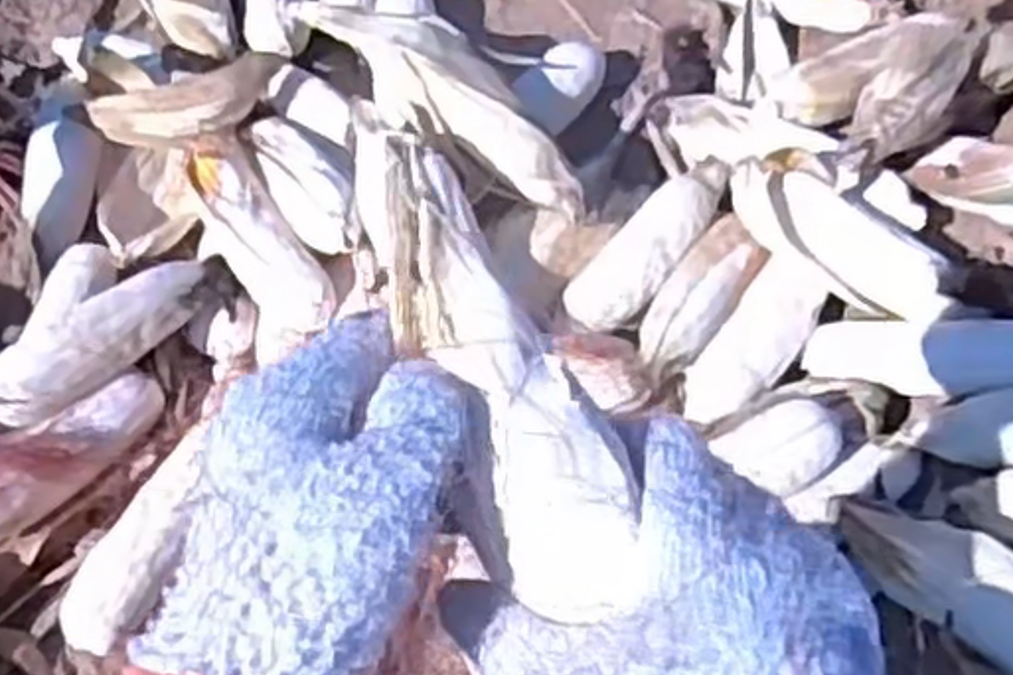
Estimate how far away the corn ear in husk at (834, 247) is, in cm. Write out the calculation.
Opposite edges: (731, 176), (953, 309)
Physical size ≈ 19.2 cm
Apparent size = √((953 − 731)² + (309 − 176)²) = 259 px
Focal length ≈ 1240 px
Distance = focal length × physical size / apparent size = 1240 × 19.2 / 259 = 91.9 cm
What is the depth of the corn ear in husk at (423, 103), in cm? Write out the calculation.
Opposite edges: (297, 7), (582, 214)
Physical size ≈ 28.2 cm
Apparent size = √((582 − 297)² + (214 − 7)²) = 352 px
Distance = focal length × physical size / apparent size = 1240 × 28.2 / 352 = 99.3 cm
